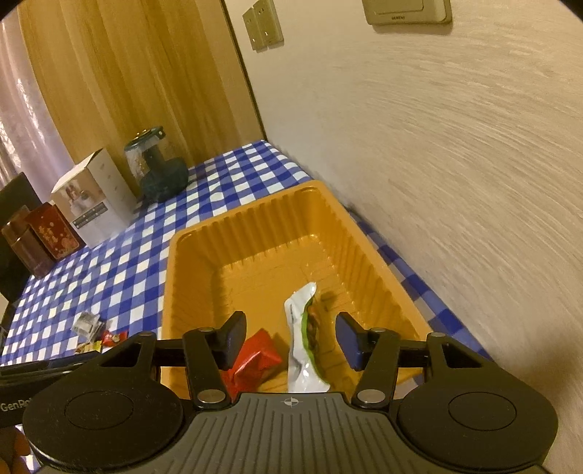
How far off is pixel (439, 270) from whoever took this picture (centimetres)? 24.6
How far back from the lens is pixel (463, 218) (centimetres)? 18.7
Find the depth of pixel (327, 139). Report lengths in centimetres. 37.0
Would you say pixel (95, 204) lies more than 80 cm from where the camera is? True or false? false
